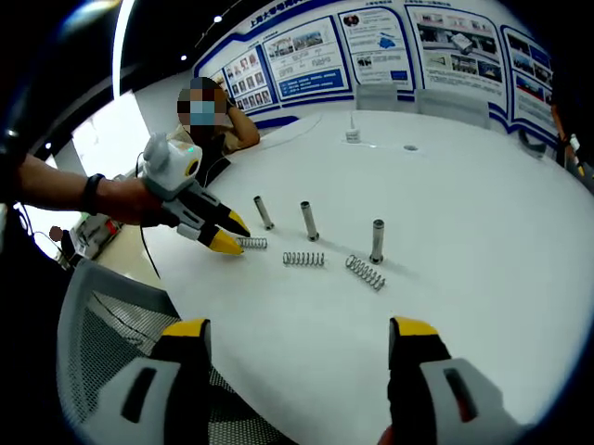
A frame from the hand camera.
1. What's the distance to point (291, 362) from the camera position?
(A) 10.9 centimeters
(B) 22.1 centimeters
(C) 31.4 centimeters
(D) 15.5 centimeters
(D)
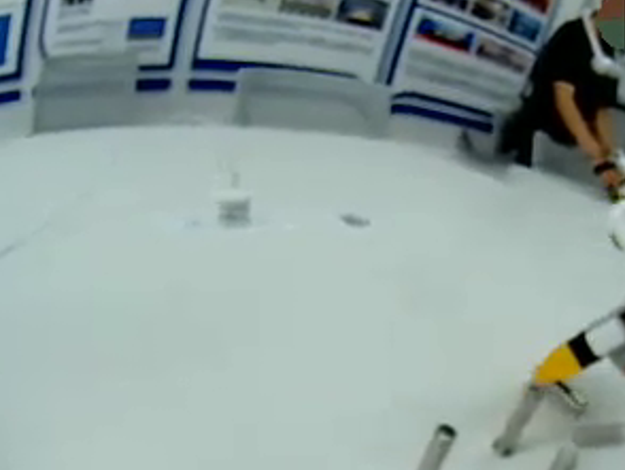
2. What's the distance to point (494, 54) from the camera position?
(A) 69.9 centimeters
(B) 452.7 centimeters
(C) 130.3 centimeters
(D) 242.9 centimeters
(D)
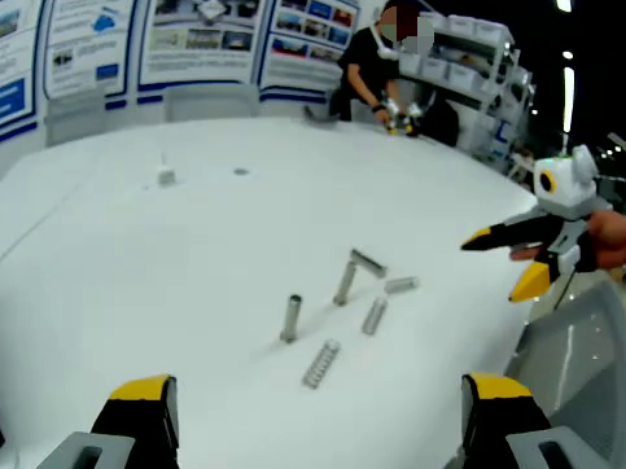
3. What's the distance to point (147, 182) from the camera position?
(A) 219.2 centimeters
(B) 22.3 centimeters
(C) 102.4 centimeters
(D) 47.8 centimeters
(D)
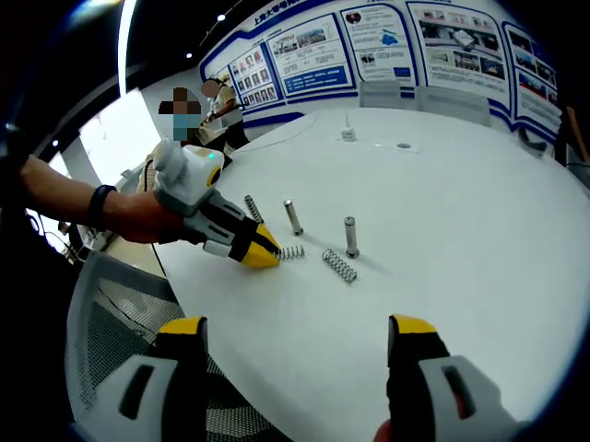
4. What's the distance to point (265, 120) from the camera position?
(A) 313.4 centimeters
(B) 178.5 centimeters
(A)
